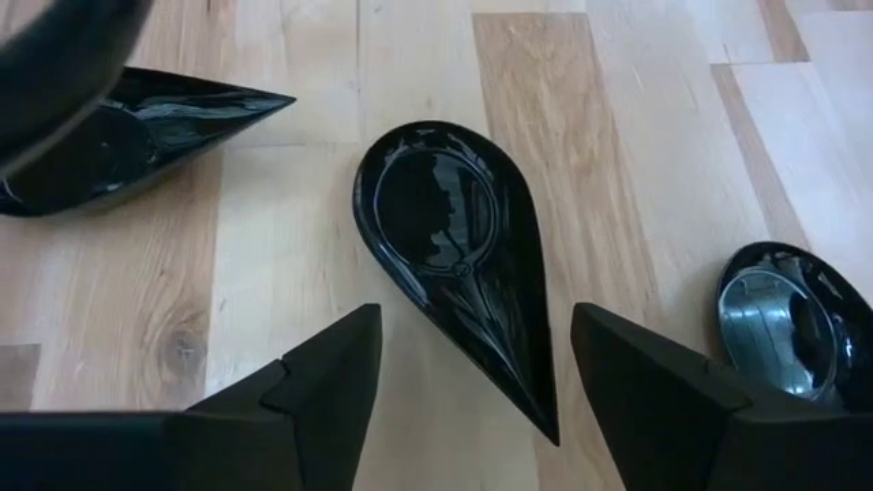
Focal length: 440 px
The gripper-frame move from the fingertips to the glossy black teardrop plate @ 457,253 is 0.005 m to the left, 0.015 m up and 0.011 m forward.
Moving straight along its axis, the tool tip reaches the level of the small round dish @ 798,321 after 0.018 m.
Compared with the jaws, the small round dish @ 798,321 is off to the right.
